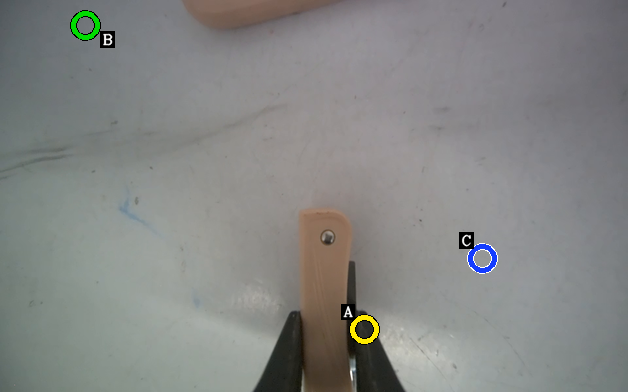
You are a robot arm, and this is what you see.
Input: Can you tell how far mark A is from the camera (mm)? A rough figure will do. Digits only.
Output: 81
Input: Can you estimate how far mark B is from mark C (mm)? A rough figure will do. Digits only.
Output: 192
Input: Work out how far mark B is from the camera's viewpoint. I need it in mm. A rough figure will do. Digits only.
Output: 92
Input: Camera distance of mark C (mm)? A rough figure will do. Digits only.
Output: 96
